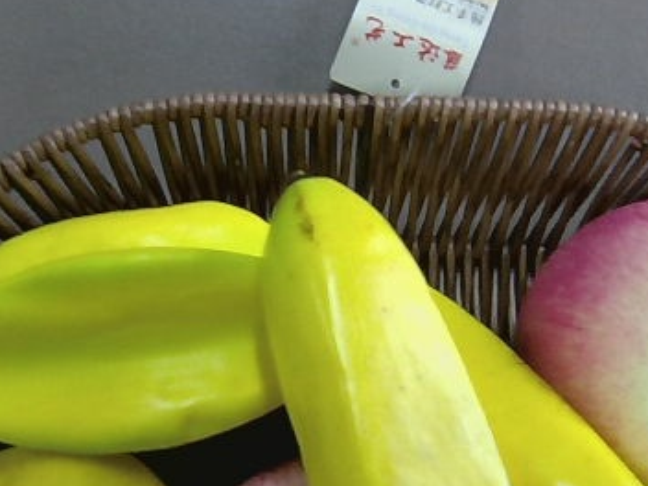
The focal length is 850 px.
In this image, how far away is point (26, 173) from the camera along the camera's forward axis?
233 mm

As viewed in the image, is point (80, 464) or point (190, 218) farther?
point (190, 218)

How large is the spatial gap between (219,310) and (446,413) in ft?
0.213

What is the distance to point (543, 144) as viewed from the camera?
252mm

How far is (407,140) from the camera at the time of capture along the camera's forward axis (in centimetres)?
25.2

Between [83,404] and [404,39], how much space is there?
0.158 m

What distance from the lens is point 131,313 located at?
204 mm

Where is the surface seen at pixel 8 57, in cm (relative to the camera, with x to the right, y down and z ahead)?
(-10.4, -6.1, 28.0)

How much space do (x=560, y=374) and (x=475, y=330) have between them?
0.023 metres

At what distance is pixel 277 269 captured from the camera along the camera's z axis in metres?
0.186

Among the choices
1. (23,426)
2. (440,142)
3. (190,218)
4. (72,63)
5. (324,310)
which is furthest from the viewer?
(72,63)

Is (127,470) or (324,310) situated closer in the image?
(324,310)

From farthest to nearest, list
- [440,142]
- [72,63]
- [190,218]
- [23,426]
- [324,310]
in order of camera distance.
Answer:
1. [72,63]
2. [440,142]
3. [190,218]
4. [23,426]
5. [324,310]

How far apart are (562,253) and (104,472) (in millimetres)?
133

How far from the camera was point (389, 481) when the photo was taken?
0.162 metres

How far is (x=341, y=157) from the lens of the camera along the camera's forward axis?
0.826 ft

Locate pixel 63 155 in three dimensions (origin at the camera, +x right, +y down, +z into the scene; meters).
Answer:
(-0.072, -0.024, 0.234)

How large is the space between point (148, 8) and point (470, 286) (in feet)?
0.460

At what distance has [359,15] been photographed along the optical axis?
28.4 centimetres

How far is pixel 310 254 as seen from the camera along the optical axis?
0.183 metres

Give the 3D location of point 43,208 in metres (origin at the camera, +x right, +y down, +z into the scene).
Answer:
(-0.080, -0.010, 0.238)

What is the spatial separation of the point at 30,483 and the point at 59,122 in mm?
129

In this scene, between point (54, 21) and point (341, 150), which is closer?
point (341, 150)
